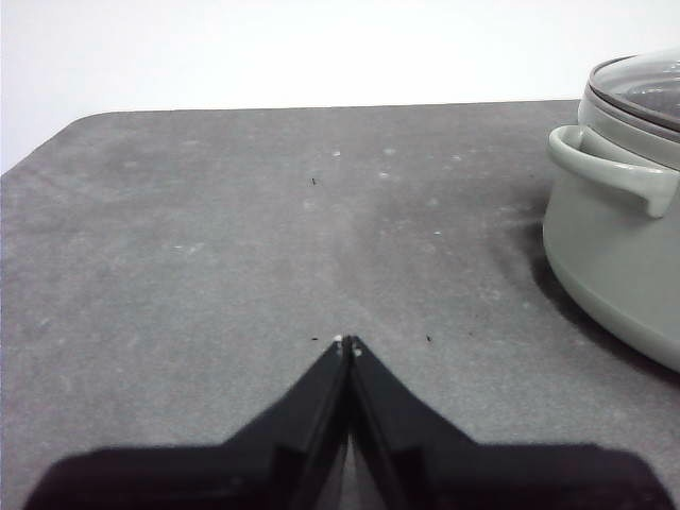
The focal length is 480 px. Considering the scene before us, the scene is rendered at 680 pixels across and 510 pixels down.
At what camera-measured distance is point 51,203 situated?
1.568 ft

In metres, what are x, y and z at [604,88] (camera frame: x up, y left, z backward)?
(0.100, -0.153, -0.290)

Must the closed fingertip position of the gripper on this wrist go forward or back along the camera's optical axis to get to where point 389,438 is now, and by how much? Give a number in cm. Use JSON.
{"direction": "back", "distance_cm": 5.3}

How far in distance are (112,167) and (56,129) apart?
263 millimetres

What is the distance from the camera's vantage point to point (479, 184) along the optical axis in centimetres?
49.9

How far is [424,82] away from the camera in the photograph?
736 millimetres

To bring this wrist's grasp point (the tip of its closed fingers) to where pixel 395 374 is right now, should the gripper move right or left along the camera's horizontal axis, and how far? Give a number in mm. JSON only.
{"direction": "right", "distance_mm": 28}

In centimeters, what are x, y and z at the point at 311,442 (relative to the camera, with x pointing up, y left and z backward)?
(-3.1, 0.6, -7.9)

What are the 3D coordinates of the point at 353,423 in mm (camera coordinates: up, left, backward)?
(-38, -1, -111)

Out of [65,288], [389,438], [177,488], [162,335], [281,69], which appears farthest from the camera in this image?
[281,69]

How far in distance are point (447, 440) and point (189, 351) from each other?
0.25m

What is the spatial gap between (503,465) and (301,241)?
0.36 meters

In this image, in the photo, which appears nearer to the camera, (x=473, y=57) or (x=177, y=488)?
(x=177, y=488)

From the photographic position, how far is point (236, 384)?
0.28 m

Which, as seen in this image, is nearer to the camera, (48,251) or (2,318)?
(2,318)

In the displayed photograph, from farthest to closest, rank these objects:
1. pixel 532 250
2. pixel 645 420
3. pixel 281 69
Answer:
pixel 281 69 > pixel 532 250 > pixel 645 420

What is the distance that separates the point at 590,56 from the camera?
0.73 m

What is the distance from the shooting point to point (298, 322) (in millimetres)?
324

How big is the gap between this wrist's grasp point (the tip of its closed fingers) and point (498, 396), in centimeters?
17.0

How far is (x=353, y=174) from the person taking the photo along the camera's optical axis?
52.6cm

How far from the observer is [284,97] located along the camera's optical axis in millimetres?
735

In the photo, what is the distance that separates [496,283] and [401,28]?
1.587ft

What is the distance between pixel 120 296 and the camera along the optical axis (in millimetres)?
350

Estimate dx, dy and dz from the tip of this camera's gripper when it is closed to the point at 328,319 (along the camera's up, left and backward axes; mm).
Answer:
(-16, 13, -194)

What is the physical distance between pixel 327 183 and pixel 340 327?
227 mm

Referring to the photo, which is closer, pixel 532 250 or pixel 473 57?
pixel 532 250

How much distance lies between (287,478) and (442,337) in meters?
0.26
